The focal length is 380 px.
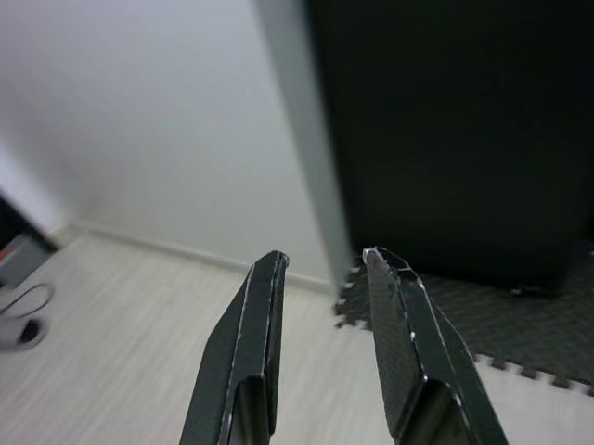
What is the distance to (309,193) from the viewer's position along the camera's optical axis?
805 millimetres

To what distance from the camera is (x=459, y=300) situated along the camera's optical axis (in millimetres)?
917

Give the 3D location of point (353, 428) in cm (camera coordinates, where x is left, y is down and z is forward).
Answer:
(-11.1, 43.6, 80.4)

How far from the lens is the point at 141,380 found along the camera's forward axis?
0.95 meters

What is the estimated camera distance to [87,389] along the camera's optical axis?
3.161 ft

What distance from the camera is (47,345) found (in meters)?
1.08

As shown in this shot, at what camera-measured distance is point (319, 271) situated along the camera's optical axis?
0.98 meters

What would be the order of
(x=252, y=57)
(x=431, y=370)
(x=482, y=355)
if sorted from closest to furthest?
(x=431, y=370) → (x=252, y=57) → (x=482, y=355)

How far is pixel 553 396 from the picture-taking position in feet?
2.53

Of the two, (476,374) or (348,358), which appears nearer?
(476,374)

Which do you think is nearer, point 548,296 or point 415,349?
point 415,349

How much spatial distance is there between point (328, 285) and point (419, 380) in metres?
0.95

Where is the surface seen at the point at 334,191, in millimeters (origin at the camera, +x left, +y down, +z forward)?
(-78, -69, 883)

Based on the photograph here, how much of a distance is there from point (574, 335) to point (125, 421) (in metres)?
1.03

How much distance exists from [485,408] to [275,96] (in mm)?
631

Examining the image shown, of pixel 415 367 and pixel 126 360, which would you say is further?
pixel 126 360

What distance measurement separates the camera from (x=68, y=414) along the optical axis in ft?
3.05

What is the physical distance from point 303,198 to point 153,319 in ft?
1.94

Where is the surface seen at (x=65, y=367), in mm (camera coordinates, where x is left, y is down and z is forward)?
(627, 390, 1019)

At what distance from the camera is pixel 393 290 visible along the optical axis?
0.09 meters

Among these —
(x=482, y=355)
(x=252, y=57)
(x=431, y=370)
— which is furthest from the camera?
(x=482, y=355)

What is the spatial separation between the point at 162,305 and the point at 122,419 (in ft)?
1.00

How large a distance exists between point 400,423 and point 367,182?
806mm
